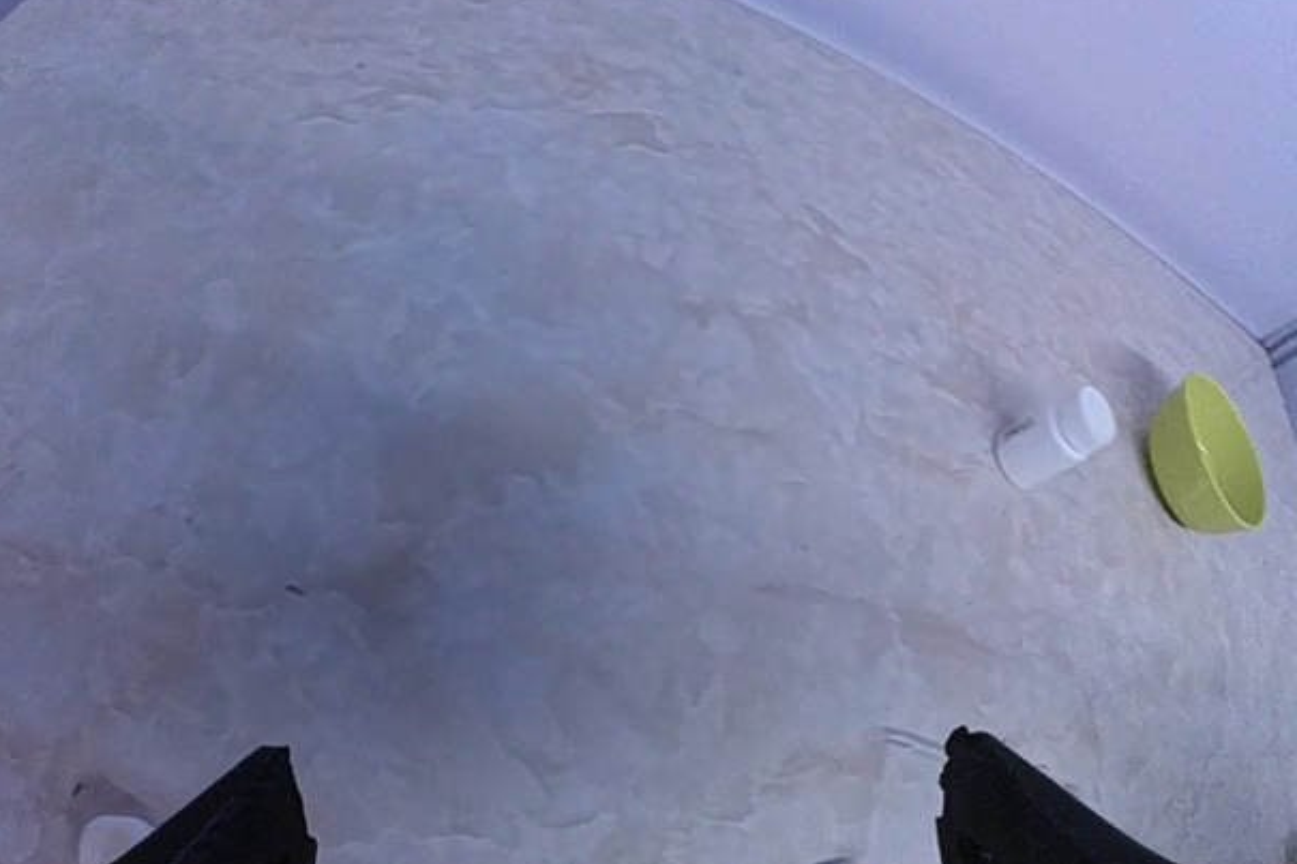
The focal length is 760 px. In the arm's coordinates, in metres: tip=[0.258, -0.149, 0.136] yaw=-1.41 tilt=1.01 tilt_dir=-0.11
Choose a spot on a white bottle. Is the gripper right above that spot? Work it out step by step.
White bottle: pixel (1042, 447)
Spot straight below the gripper: (450, 791)
Error right in the image ≈ 0.260 m
Error up in the image ≈ 0.139 m
Image right, in the arm's axes = (cos(yaw), sin(yaw)) = (cos(-1.41), sin(-1.41)) = (0.160, -0.987)
Image up, in the arm's axes = (-sin(yaw), cos(yaw)) = (0.987, 0.160)
Move = error right * image right + error up * image up = 0.260 * (0.160, -0.987) + 0.139 * (0.987, 0.160) = (0.179, -0.234) m
Goal = tip + move = (0.258, -0.149) + (0.179, -0.234) = (0.437, -0.383) m
Length of the move = sqrt(0.179^2 + (-0.234)^2) = 0.295 m
Lined up (within 0.02 m)? 0.295 >= 0.02, so no
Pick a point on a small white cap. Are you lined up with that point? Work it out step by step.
Small white cap: pixel (1085, 416)
Spot straight below the gripper: (450, 791)
Error right in the image ≈ 0.261 m
Error up in the image ≈ 0.142 m
Image right, in the arm's axes = (cos(yaw), sin(yaw)) = (cos(-1.41), sin(-1.41)) = (0.160, -0.987)
Image up, in the arm's axes = (-sin(yaw), cos(yaw)) = (0.987, 0.160)
Move = error right * image right + error up * image up = 0.261 * (0.160, -0.987) + 0.142 * (0.987, 0.160) = (0.182, -0.235) m
Goal = tip + move = (0.258, -0.149) + (0.182, -0.235) = (0.440, -0.384) m
Length of the move = sqrt(0.182^2 + (-0.235)^2) = 0.297 m
Lined up (within 0.02 m)? 0.297 >= 0.02, so no
